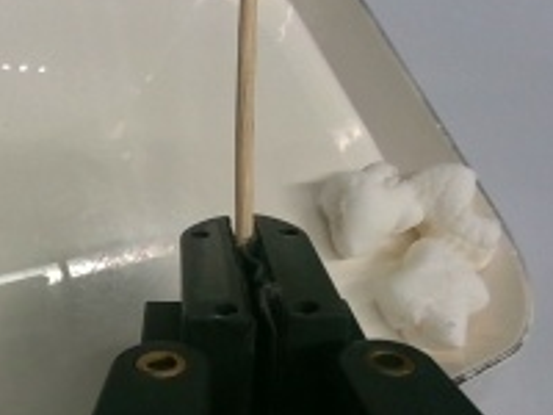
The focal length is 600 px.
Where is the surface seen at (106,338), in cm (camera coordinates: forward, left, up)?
(11.0, 3.2, -2.5)

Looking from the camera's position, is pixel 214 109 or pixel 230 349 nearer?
pixel 230 349

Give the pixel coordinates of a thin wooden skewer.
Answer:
(247, 84)

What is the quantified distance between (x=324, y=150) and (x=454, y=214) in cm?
3.9

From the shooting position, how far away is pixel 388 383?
0.218 ft

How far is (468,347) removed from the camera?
150mm

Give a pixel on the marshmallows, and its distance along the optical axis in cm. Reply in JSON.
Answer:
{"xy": [435, 294], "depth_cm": 14.5}

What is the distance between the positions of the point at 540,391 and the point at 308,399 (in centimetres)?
12.6

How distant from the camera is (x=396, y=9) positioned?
253 millimetres

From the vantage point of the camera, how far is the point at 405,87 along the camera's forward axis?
0.607 ft

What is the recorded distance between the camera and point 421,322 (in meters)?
0.144

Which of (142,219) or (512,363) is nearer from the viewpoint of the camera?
(142,219)

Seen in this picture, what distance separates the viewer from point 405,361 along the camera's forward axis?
0.236 feet

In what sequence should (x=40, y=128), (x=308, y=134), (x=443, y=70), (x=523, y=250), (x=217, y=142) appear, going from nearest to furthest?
(x=40, y=128) < (x=217, y=142) < (x=308, y=134) < (x=523, y=250) < (x=443, y=70)

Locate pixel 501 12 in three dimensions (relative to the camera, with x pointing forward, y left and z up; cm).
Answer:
(31.0, -10.4, 9.1)

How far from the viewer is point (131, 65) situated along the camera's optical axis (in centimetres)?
15.2

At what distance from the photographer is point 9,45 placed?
5.23 inches

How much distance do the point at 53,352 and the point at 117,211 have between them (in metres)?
0.035

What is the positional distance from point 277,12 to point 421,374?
0.508 feet
